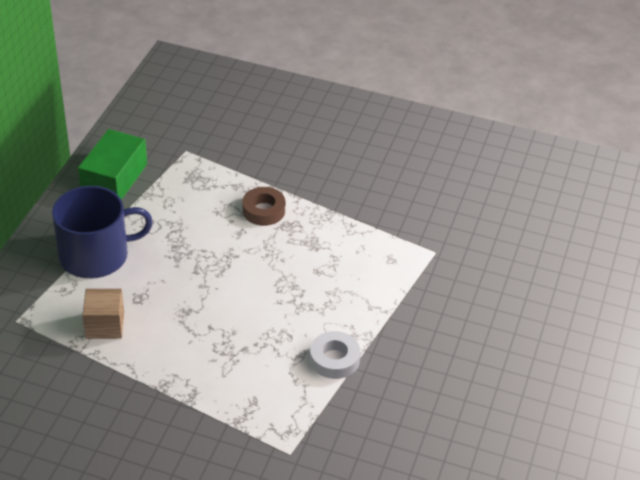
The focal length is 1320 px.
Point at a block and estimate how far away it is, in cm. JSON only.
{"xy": [114, 162], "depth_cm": 182.9}
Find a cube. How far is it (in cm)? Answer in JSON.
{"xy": [103, 313], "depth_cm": 163.1}
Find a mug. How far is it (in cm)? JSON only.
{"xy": [93, 216], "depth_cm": 177.8}
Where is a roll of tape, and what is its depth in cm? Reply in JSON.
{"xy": [333, 365], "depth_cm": 161.8}
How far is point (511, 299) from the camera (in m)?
1.734
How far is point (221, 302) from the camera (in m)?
1.713
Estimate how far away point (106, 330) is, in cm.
165.0
